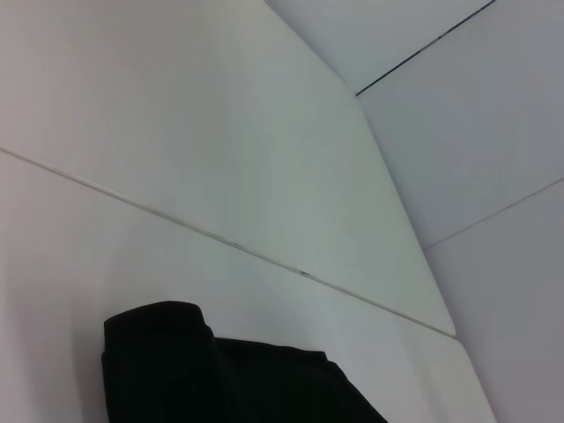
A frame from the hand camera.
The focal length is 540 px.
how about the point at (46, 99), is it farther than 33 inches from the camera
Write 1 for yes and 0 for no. 0
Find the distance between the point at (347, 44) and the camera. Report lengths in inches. ~41.7 inches
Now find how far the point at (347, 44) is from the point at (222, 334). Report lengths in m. ~0.805 meters
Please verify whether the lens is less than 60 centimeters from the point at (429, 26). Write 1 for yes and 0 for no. 0
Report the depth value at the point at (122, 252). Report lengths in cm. ~36.1 centimeters
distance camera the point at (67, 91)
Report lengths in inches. ~15.7 inches
